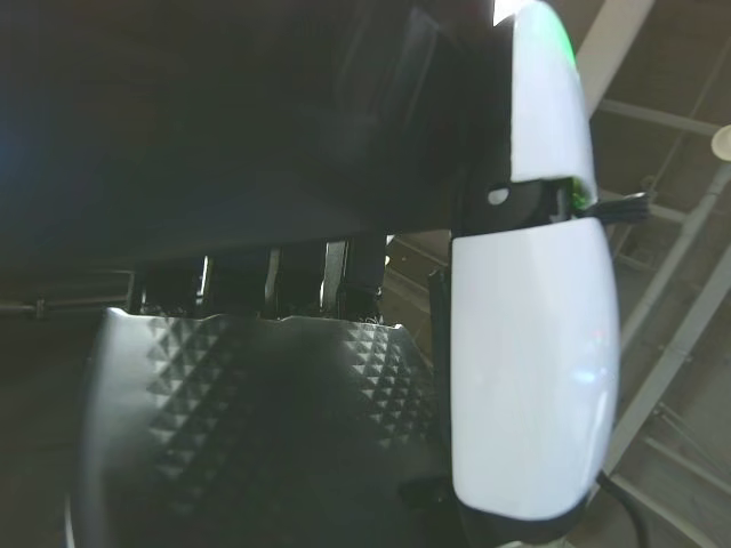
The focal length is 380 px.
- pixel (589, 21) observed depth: 176 centimeters.
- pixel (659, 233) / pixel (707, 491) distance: 143 centimeters.
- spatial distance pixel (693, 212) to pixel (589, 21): 103 centimeters.
